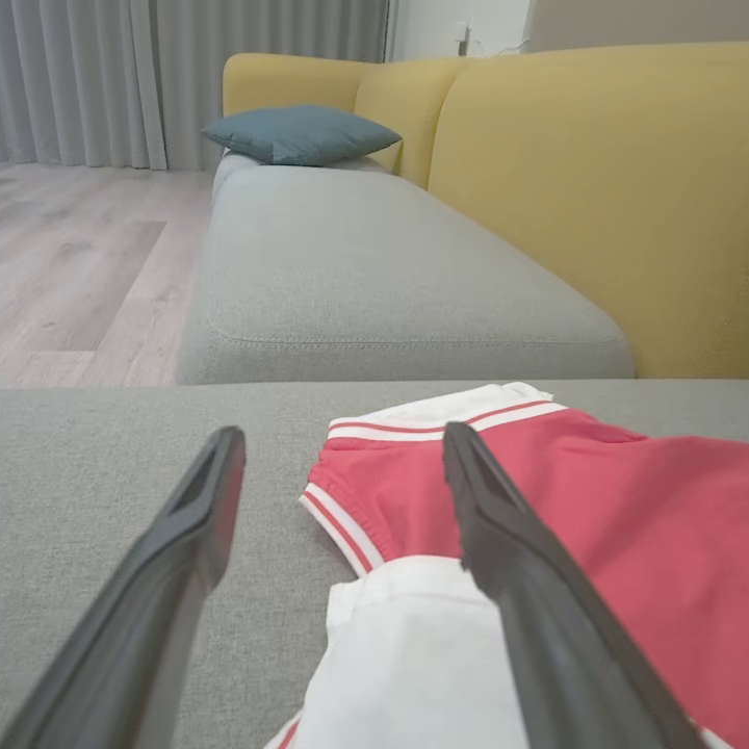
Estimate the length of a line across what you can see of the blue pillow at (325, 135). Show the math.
Real size: about 64.7 cm
Endpoints: (204, 135), (399, 135)
Size in the image = 399 - 204 = 195 px
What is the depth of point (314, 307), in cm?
58.4
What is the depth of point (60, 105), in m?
3.057
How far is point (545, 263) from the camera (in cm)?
89.1
